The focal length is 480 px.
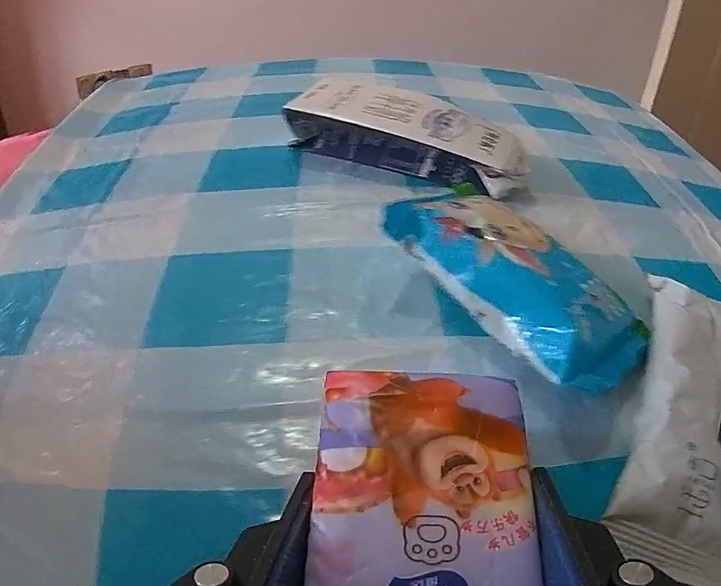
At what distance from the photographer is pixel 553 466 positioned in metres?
0.132

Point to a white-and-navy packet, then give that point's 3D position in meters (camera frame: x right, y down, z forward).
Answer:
(409, 133), at (0.024, -0.087, 0.249)

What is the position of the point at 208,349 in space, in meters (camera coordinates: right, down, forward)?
(-0.055, 0.019, 0.166)

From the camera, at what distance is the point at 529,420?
0.145 m

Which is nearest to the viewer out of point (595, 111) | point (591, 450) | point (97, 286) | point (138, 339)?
point (591, 450)

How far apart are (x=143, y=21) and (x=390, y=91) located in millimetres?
1529

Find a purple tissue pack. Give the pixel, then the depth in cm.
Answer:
(424, 516), 9.3 cm

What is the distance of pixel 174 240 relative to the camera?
0.215 meters

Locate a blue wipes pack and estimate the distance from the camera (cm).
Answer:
[526, 289], 15.6 cm

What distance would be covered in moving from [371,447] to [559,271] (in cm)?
10.3

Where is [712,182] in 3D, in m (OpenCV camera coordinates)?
(0.295, -0.108, 0.324)

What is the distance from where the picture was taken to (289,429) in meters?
0.142

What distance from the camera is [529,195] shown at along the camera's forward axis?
261mm

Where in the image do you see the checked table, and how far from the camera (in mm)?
[65,321], 175 mm

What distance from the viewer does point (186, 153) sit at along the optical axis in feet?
0.941

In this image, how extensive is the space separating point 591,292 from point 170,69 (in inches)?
66.07

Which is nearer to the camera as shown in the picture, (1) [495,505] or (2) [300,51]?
(1) [495,505]

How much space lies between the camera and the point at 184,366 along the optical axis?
0.160 metres

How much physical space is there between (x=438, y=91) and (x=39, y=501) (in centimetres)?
40.3

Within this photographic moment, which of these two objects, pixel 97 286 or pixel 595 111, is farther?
pixel 595 111

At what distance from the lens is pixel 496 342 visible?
0.562ft
